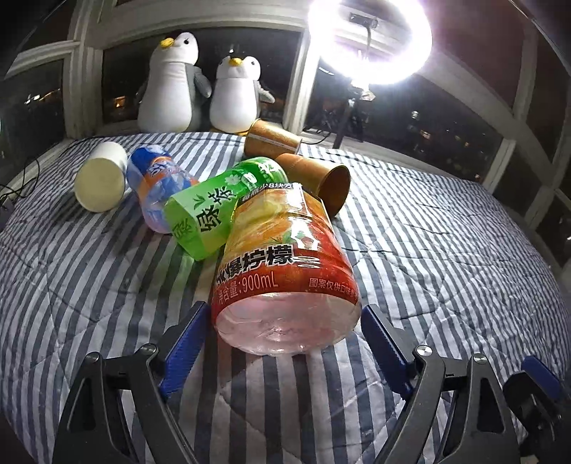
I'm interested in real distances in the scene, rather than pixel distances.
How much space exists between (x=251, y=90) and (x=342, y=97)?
0.752ft

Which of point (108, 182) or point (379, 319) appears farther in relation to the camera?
point (108, 182)

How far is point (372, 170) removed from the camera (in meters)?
0.437

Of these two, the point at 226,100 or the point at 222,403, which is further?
the point at 226,100

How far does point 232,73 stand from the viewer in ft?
1.245

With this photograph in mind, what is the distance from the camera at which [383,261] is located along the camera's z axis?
228mm

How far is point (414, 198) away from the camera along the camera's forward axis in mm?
386

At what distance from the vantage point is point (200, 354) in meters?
0.128

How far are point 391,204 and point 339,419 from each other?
0.327m

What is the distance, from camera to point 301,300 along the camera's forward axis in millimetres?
89

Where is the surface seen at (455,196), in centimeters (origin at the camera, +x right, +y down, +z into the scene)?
(45.9, -12.6, 45.5)

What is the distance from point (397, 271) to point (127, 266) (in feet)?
0.912

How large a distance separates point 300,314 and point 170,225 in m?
0.149

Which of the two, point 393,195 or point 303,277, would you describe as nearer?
point 303,277

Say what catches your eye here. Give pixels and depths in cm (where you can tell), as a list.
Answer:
- large red-labelled bottle (286, 271): 9.1 cm
- green tea bottle (221, 207): 16.6 cm
- ring light (371, 39)
- white cup (102, 177)
- blue-orange soda bottle (157, 186): 16.4 cm

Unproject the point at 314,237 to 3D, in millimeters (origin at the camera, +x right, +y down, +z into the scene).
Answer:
(14, -3, 107)

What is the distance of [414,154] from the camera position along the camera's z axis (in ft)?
2.081

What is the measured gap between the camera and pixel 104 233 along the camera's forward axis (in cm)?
18.5
